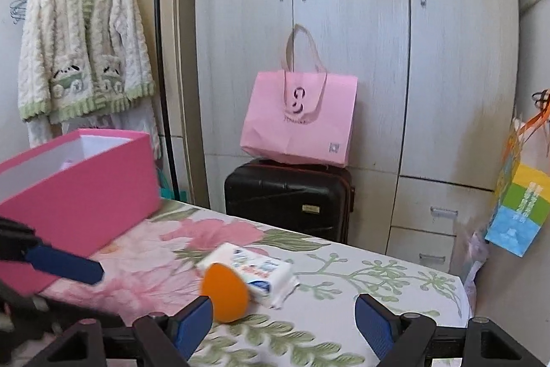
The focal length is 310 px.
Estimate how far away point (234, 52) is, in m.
0.908
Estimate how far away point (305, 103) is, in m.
0.826
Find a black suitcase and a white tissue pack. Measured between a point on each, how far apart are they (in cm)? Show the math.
Black suitcase: pixel (309, 199), depth ≈ 82.8 cm
White tissue pack: pixel (269, 278), depth ≈ 26.2 cm
Offset in the image plane ≈ 14.9 cm
Depth offset = 82.8 - 26.2 = 56.6 cm
Total distance = √(offset in the image plane² + depth offset²) = √(14.9² + 56.6²) = 58.5 cm
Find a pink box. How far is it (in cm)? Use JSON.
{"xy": [87, 185], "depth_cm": 29.7}
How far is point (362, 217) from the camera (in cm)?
106.6
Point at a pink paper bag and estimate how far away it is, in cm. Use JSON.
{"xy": [300, 115], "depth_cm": 83.4}
